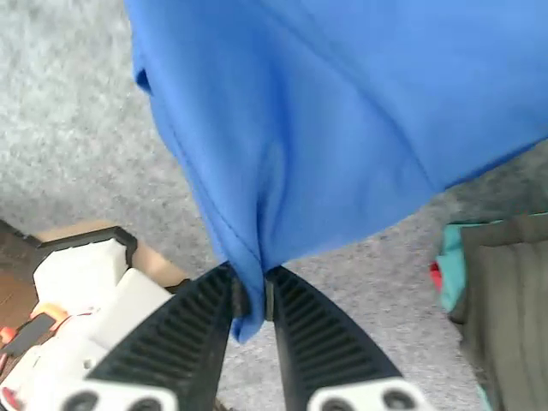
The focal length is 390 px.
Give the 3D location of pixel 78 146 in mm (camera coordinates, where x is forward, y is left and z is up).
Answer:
(198, 105, 30)

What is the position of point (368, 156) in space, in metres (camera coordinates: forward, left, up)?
(0.162, -0.036, 0.021)

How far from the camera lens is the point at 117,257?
0.735 ft

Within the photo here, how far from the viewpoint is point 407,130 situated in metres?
0.16

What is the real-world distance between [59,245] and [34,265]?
27 mm

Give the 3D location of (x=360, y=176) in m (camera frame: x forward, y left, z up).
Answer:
(0.164, -0.033, 0.012)

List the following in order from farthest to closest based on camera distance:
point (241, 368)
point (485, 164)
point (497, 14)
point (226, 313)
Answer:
point (241, 368) → point (485, 164) → point (497, 14) → point (226, 313)

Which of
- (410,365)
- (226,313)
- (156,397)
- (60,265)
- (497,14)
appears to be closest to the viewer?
(156,397)

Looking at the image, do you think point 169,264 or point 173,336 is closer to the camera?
point 173,336

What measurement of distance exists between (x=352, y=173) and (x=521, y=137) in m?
0.07

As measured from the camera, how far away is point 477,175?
17.1 centimetres

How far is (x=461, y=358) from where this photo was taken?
0.24m

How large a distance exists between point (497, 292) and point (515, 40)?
0.297 feet

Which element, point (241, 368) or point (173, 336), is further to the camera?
point (241, 368)

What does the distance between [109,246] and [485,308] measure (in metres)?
0.19

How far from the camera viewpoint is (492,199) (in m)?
0.18

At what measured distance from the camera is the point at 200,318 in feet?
0.33

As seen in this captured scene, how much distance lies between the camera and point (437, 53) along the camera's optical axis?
14.3 centimetres

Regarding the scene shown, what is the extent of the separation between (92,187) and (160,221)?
0.131 feet

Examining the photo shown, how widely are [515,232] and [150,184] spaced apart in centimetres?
17.0

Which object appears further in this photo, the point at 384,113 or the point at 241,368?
the point at 241,368

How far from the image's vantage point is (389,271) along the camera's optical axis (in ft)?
0.70

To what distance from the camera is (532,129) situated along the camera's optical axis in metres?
0.15
